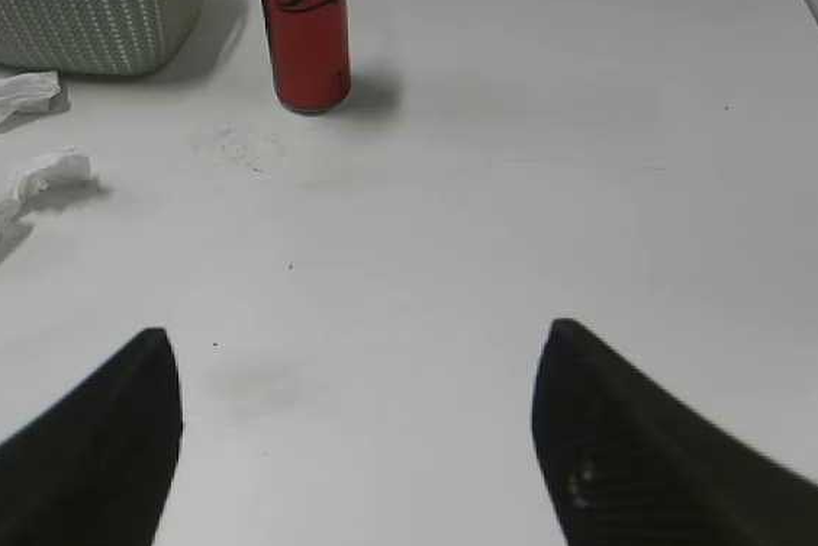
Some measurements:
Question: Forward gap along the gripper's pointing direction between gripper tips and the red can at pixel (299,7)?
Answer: 38.3 centimetres

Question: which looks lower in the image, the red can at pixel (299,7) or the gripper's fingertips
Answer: the gripper's fingertips

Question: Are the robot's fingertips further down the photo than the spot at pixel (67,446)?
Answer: no

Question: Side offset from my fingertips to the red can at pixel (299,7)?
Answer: left 3.2 centimetres

